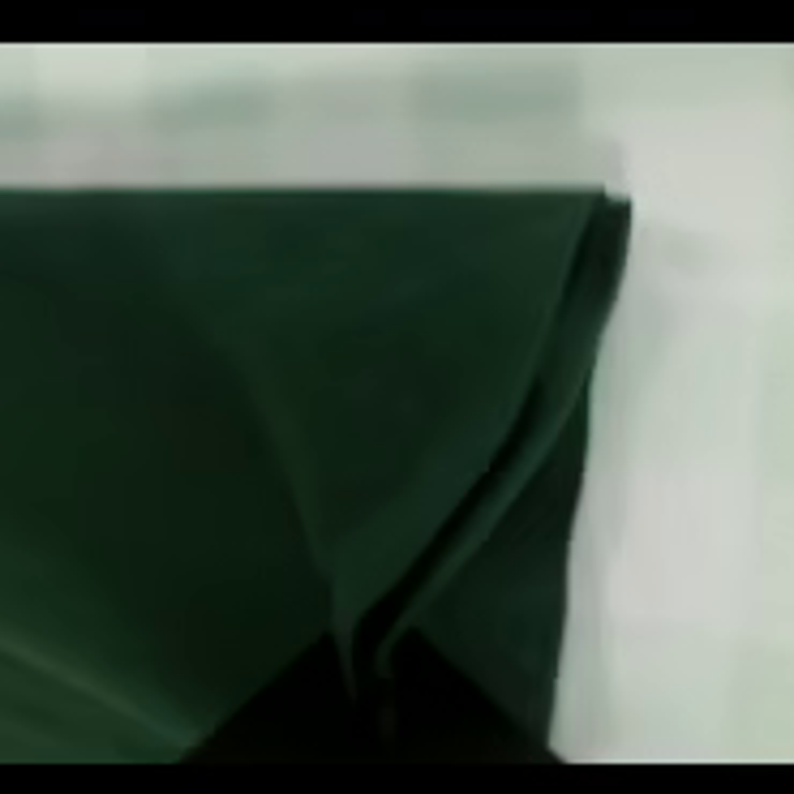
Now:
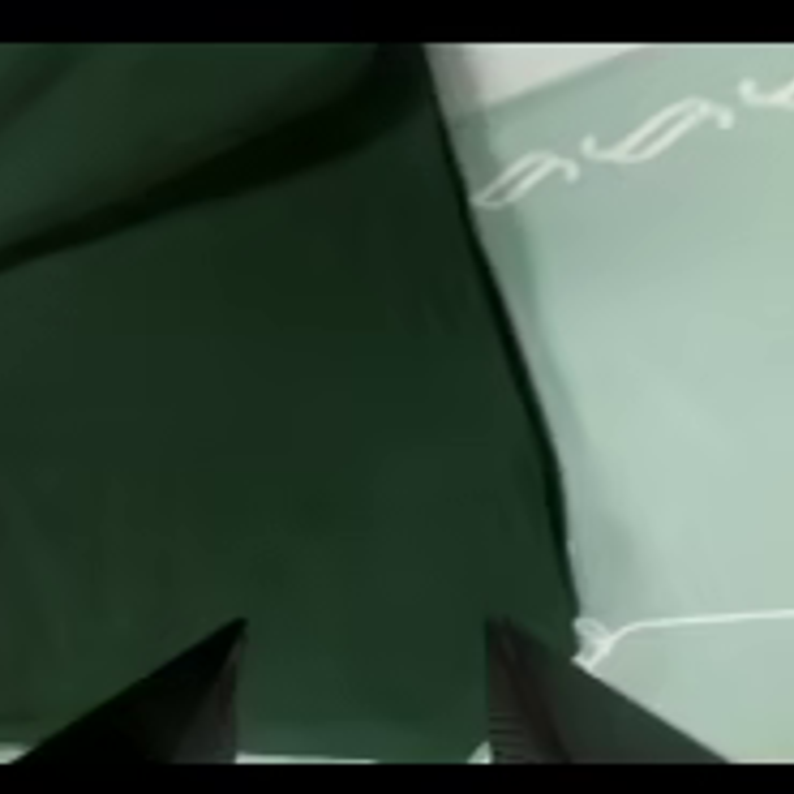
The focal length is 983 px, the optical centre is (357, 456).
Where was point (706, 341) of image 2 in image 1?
out of view
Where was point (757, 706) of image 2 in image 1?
out of view
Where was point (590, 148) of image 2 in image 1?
out of view
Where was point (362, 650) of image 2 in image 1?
out of view
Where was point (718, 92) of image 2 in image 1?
out of view
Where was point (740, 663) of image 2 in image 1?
out of view
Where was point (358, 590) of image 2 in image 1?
out of view
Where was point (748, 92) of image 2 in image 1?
out of view
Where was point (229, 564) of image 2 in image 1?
out of view
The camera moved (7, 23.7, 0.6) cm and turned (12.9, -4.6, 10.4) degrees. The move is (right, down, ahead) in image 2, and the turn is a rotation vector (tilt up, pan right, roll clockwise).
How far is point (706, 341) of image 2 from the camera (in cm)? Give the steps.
Same point in image 1: out of view, so can't triangulate
Depth ≈ 22.7 cm
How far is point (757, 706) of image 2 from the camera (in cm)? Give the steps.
Same point in image 1: out of view, so can't triangulate
Depth ≈ 24.3 cm
